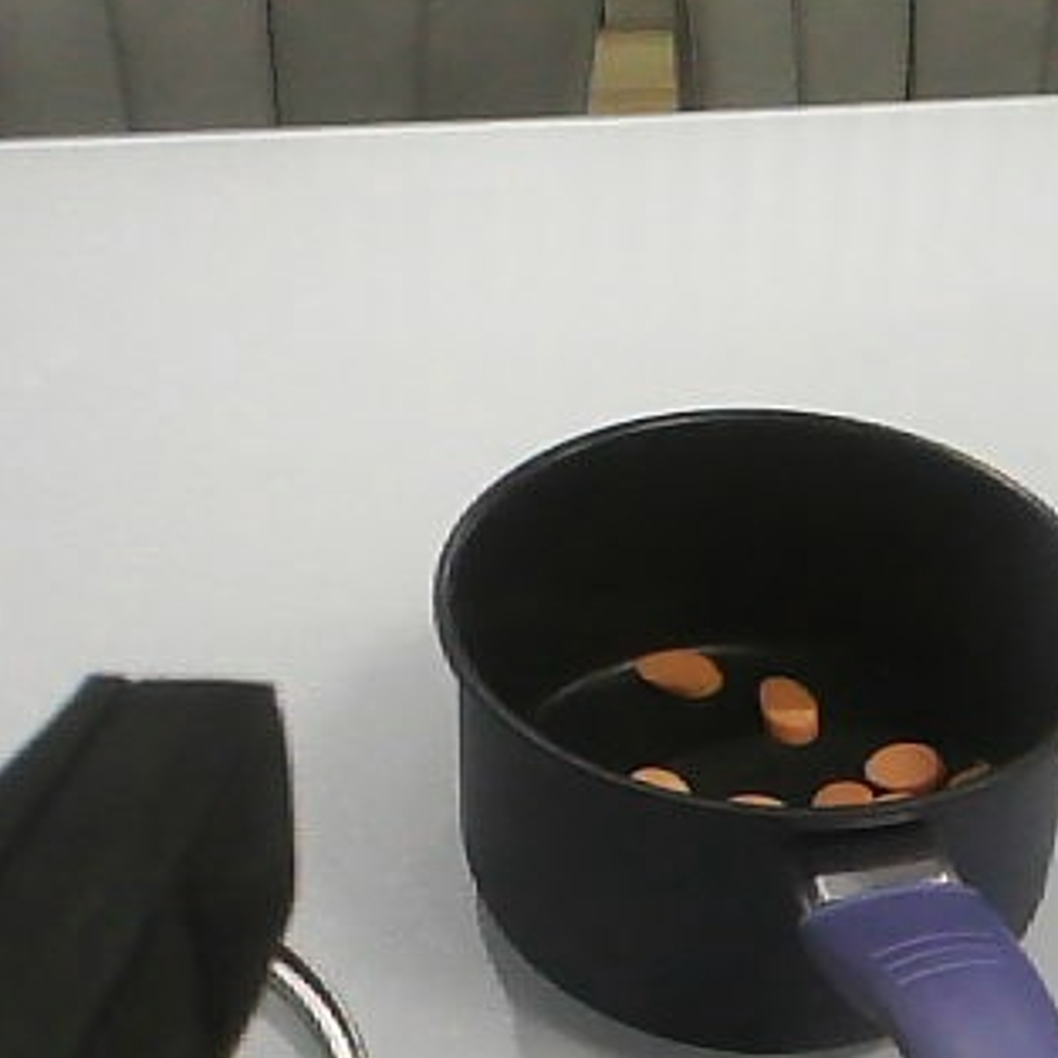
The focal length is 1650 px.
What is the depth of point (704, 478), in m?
0.488
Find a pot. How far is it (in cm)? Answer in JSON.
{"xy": [846, 559], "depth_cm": 49.5}
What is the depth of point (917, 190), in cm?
87.3
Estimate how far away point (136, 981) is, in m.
0.078
